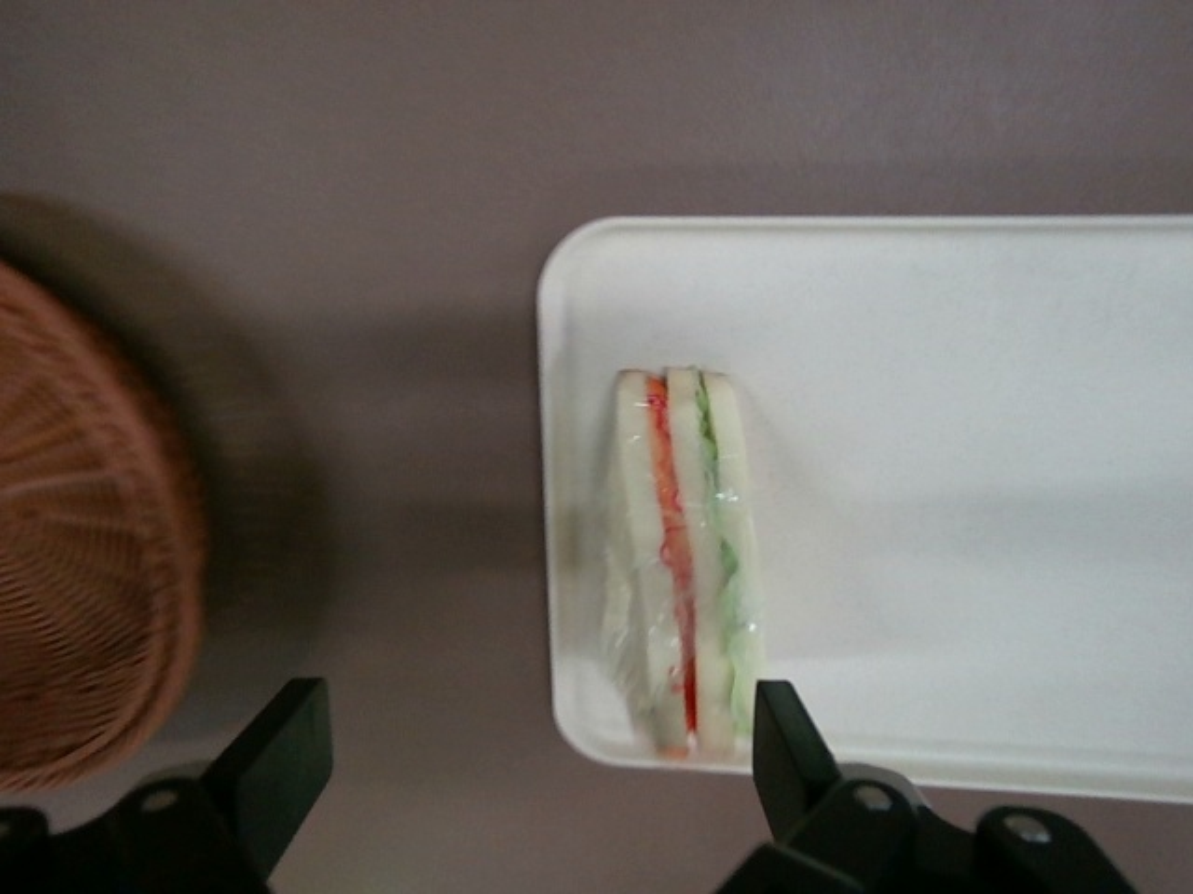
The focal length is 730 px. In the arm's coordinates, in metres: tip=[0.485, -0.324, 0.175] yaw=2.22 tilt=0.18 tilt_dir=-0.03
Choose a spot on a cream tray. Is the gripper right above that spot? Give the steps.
Cream tray: at (968, 427)
Where the gripper would land: (611, 473)
Gap right in the image ≈ 0.151 m
Gap up in the image ≈ 0.016 m
Image right, in the arm's axes = (cos(yaw), sin(yaw)) = (cos(2.22), sin(2.22)) = (-0.605, 0.797)
Image up, in the arm's axes = (-sin(yaw), cos(yaw)) = (-0.797, -0.605)
Move = gap right × image right + gap up × image up = 0.151 × (-0.605, 0.797) + 0.016 × (-0.797, -0.605) = (-0.104, 0.111) m
Goal = tip + move = (0.485, -0.324) + (-0.104, 0.111) = (0.381, -0.213) m
Length of the move = √((-0.104)² + 0.111²) = 0.152 m
Lined up (within 0.02 m)? 0.152 ≥ 0.02, so no
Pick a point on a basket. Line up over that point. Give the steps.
Basket: at (86, 557)
Where the gripper would land: (611, 473)
Gap right in the image ≈ -0.264 m
Gap up in the image ≈ -0.055 m
Image right, in the arm's axes = (cos(yaw), sin(yaw)) = (cos(2.22), sin(2.22)) = (-0.605, 0.797)
Image up, in the arm's axes = (-sin(yaw), cos(yaw)) = (-0.797, -0.605)
Move = gap right × image right + gap up × image up = -0.264 × (-0.605, 0.797) + (-0.055) × (-0.797, -0.605) = (0.204, -0.177) m
Goal = tip + move = (0.485, -0.324) + (0.204, -0.177) = (0.689, -0.501) m
Length of the move = √(0.204² + (-0.177)²) = 0.270 m
Already lined up (within 0.02 m)? 0.270 ≥ 0.02, so no
